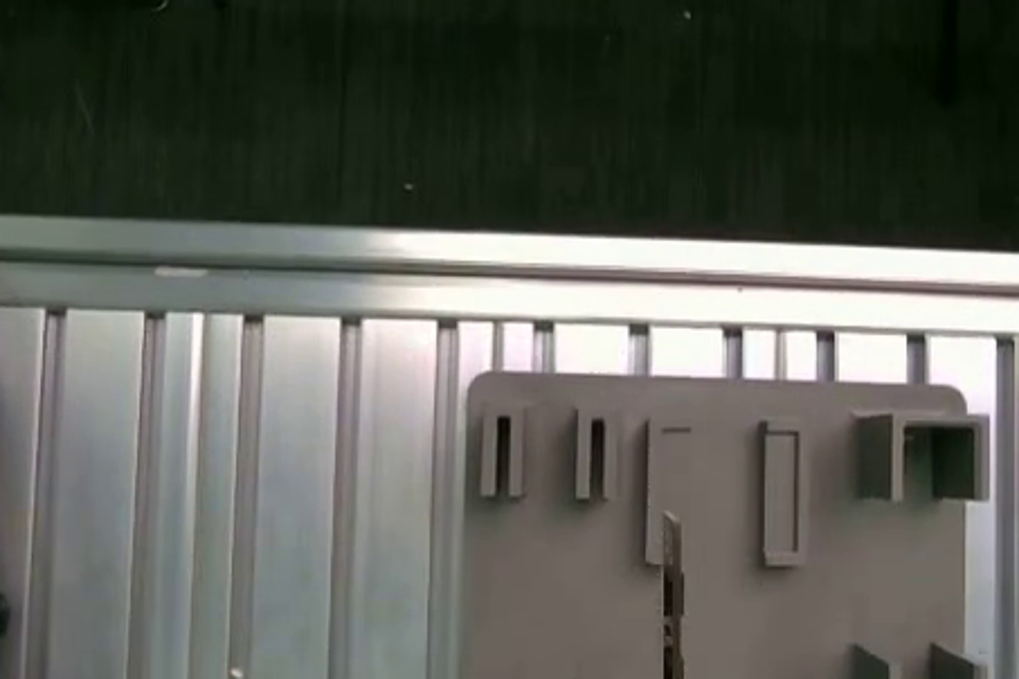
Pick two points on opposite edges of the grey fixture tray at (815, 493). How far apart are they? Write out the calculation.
True size: about 20.4 cm
Edge pixels: (464, 618), (961, 627)
Apparent size = sqrt((961 - 464)^2 + (627 - 618)^2) = 497 px
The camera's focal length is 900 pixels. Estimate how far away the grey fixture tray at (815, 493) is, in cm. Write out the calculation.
Distance = focal length * true size / apparent size = 900 * 20.4 / 497 = 36.9 cm
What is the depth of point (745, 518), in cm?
36.4
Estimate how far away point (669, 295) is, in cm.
37.4
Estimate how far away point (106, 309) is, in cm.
35.8
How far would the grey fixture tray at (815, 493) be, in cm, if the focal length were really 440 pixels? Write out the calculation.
Distance = focal length * true size / apparent size = 440 * 20.4 / 497 = 18.1 cm
